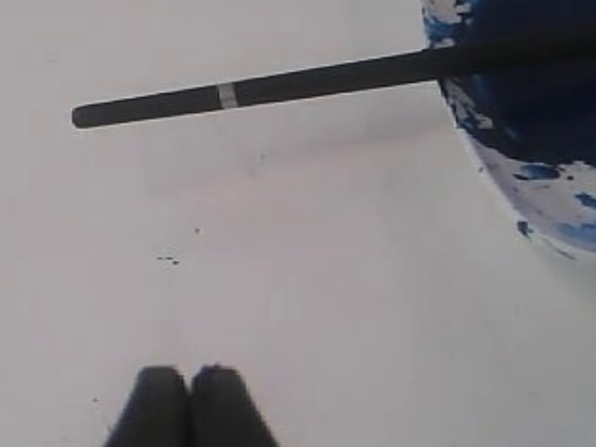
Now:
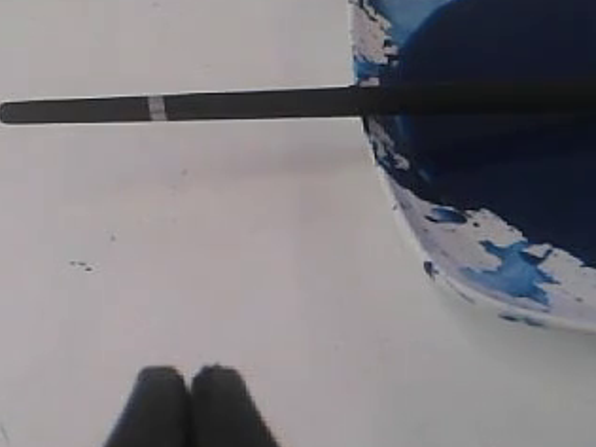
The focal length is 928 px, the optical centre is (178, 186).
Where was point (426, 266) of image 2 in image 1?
[520, 226]
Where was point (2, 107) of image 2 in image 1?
[75, 111]
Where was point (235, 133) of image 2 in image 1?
[309, 111]
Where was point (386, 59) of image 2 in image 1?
[460, 18]
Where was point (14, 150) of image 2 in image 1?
[89, 152]
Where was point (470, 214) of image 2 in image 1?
[563, 168]
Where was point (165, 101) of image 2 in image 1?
[235, 87]
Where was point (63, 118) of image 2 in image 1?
[135, 116]
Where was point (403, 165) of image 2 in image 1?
[487, 125]
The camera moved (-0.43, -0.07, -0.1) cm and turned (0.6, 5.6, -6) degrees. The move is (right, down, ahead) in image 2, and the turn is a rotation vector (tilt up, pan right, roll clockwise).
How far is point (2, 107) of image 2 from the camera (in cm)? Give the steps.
In image 1: (75, 111)
Lens distortion: small
Without the rotation = (75, 111) rotated by (-0.6, -5.6, 6) degrees = (-10, 104)
Parallax in x = -10 - 2 = -12 px
Pixels from centre = -10 - 178 = -188 px
Depth = (focal length * move right - pixels from centre * move ahead) / parallax = (928 * (-0.43) - (-188) * (-0.1)) / (-12) = (-399.04 - 18.8) / (-12) = -417.84 / (-12) = 34.8 cm
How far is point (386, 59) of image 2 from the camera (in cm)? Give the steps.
In image 1: (460, 18)
Lens distortion: small
Without the rotation = (460, 18) rotated by (-0.6, -5.6, 6) degrees = (378, 57)
Parallax in x = 378 - 386 = -8 px, too small to triangulate
Depth by eye ~ 38.1 cm
